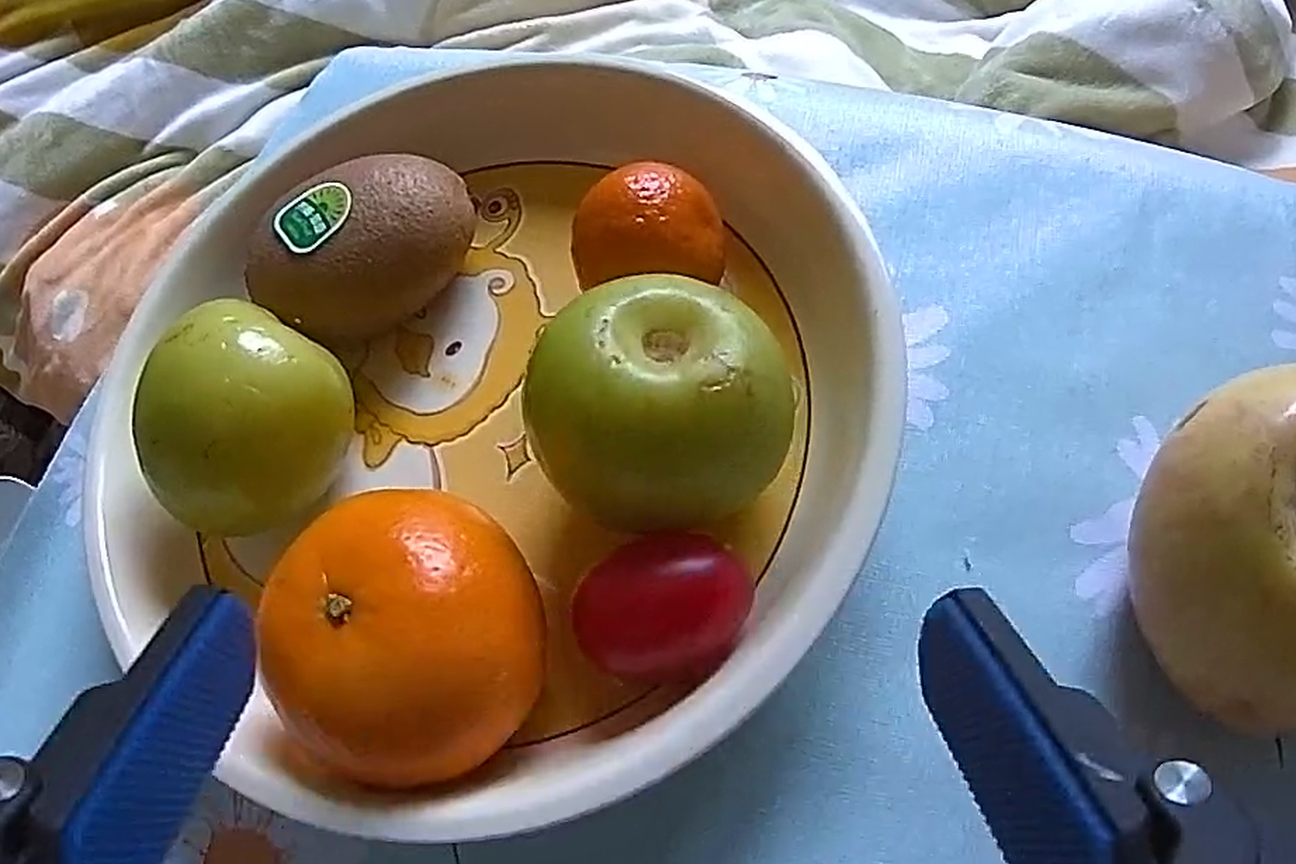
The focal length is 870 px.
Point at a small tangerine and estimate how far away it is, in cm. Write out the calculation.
Position in the image: (650, 224)
Endpoints: (573, 226), (723, 221)
Apparent size = √((723 − 573)² + (226 − 221)²) = 150 px
Actual size ≈ 3.4 cm
Depth = focal length × actual size / apparent size = 870 × 3.4 / 150 = 19.7 cm
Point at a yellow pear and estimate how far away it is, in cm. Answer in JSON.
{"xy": [1289, 547], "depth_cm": 10.4}
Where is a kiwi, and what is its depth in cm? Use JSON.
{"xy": [361, 245], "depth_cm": 20.6}
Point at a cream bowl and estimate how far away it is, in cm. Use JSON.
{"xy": [860, 263], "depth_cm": 17.2}
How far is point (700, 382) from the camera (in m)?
0.15
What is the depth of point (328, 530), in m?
0.15
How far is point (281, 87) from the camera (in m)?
0.63
